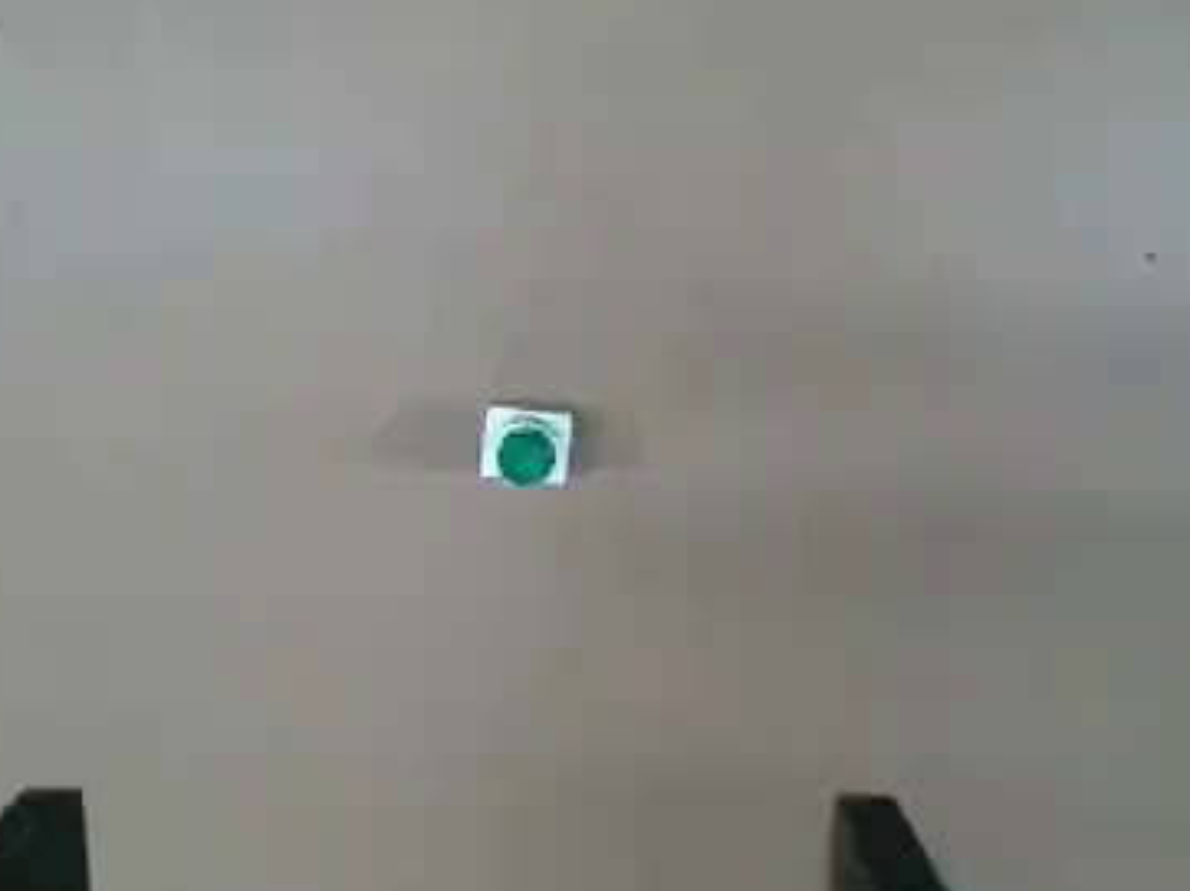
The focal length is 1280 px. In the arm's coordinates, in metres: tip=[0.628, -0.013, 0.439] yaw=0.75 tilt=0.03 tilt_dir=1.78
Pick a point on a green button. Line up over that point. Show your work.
Green button: at (524, 452)
Where the gripper would land: (514, 434)
Offset right in the image ≈ 0.004 m
Offset up in the image ≈ -0.008 m
Image right, in the arm's axes = (cos(yaw), sin(yaw)) = (cos(0.75), sin(0.75)) = (0.732, 0.682)
Image up, in the arm's axes = (-sin(yaw), cos(yaw)) = (-0.682, 0.732)
Move = offset right · image right + offset up · image up = 0.004 · (0.732, 0.682) + (-0.008) · (-0.682, 0.732) = (0.008, -0.003) m
New position = tip + move = (0.628, -0.013) + (0.008, -0.003) = (0.636, -0.016) m
Length of the move = √(0.008² + (-0.003)²) = 0.009 m
Lined up before the move (within 0.02 m)? 0.009 < 0.02, so yes
